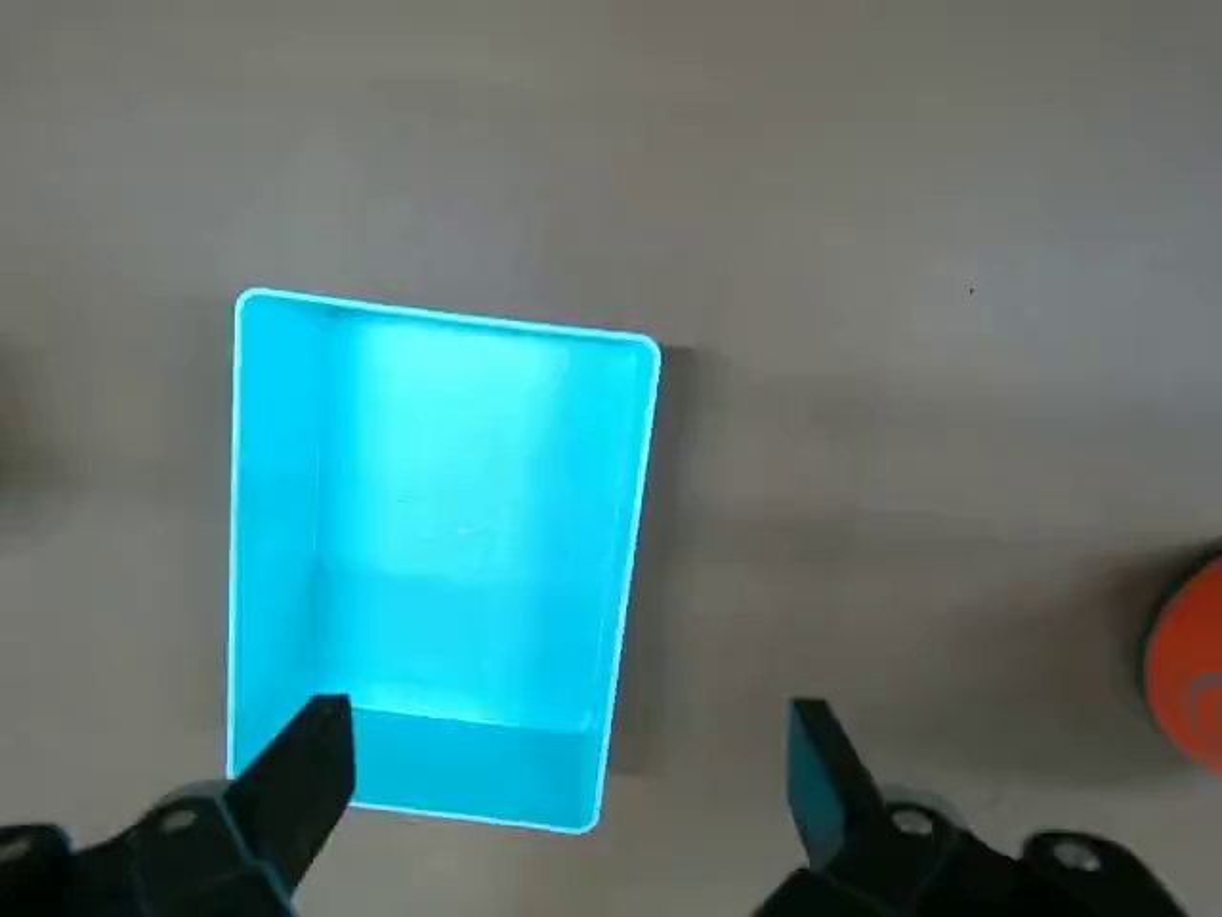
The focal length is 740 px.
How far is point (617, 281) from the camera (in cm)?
50.4
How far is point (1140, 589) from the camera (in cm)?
54.4
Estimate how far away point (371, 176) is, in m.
0.492
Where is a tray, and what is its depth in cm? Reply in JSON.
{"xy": [442, 516], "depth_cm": 53.9}
